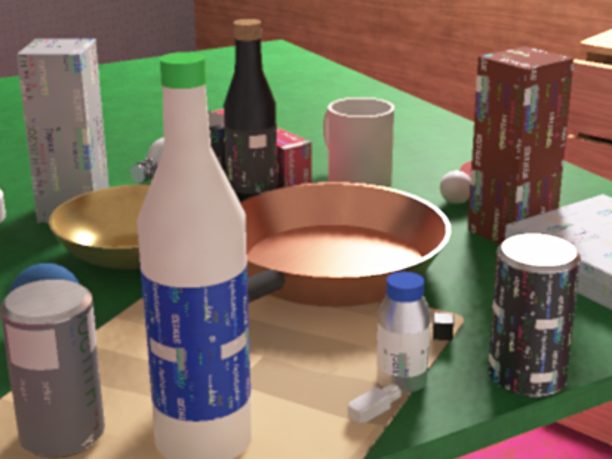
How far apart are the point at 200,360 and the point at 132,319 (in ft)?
0.851

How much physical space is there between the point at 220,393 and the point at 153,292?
0.298 feet

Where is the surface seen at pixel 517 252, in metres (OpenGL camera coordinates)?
(0.170, -0.018, -0.805)

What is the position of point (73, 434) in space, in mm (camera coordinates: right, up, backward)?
(-174, -154, -748)

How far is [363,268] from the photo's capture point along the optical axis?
3.409 ft

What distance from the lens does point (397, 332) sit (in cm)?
81.3

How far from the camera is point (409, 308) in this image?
809 millimetres

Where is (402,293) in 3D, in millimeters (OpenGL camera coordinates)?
(77, -52, -805)

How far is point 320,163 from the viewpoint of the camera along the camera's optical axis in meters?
1.346

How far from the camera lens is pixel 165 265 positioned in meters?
0.682

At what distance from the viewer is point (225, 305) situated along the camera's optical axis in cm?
70.1

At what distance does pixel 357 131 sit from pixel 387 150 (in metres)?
0.051

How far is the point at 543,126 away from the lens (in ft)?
3.459

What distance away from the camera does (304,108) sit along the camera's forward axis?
1574 mm

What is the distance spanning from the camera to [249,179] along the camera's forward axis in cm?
113.5
